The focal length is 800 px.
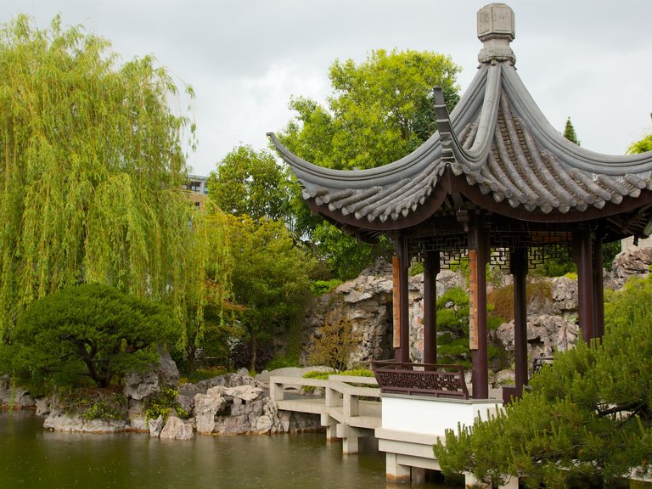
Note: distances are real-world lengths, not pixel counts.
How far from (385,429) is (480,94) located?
328 centimetres

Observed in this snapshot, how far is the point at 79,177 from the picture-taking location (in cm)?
1153

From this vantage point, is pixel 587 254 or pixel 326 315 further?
pixel 326 315

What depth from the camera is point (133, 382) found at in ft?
37.6

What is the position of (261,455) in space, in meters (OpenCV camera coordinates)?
(-0.74, 2.40, 9.09)

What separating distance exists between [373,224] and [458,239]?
33.3 inches

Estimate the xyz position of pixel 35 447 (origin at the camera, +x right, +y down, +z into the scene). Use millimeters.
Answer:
(-3441, 2407, 9498)

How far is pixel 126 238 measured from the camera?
11.4 metres

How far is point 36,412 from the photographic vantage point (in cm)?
1300

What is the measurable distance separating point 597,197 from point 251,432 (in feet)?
20.7

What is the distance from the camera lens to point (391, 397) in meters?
7.09

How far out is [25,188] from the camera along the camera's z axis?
37.0 feet

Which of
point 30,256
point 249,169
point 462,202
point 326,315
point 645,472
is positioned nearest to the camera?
point 645,472

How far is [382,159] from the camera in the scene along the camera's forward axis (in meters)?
19.1

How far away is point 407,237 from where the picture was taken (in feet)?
24.2

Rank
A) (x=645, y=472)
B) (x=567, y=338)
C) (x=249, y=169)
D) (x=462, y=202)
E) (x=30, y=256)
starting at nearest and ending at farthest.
(x=645, y=472), (x=462, y=202), (x=30, y=256), (x=567, y=338), (x=249, y=169)

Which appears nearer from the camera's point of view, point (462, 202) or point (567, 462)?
point (567, 462)

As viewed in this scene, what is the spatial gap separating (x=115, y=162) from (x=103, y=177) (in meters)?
0.51

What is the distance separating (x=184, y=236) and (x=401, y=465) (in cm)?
657

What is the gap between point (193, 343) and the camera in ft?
53.2

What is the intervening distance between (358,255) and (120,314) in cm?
985

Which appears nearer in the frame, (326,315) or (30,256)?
(30,256)

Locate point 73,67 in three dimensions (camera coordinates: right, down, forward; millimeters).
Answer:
(-3895, -2731, 12366)
